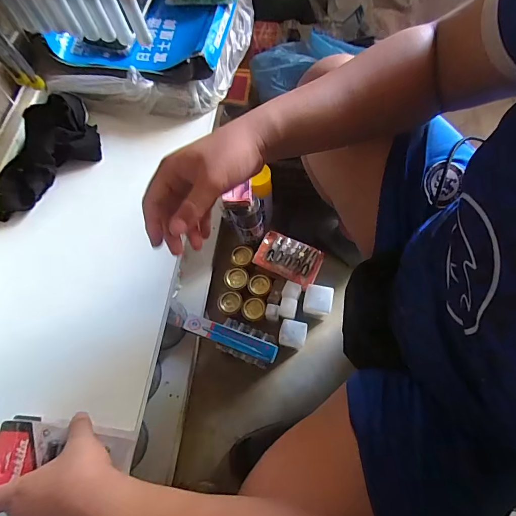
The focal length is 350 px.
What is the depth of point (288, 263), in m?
0.79
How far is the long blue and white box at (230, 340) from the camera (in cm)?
73.6
